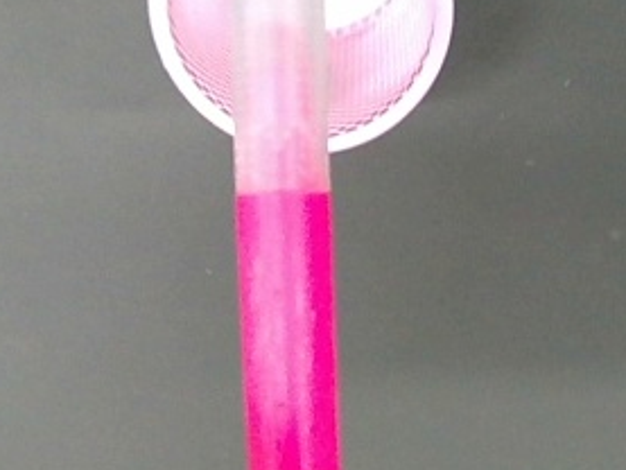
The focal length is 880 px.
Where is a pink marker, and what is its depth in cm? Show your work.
Position in the image: (283, 159)
Edges: (242, 361), (334, 358)
Size in pixels = sqrt((334 - 242)^2 + (361 - 358)^2) = 92 px
True size: about 1.5 cm
Depth = focal length * true size / size in pixels = 880 * 1.5 / 92 = 14.3 cm
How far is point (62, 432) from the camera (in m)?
0.510
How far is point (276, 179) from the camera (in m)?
0.136
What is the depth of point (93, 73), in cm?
37.3
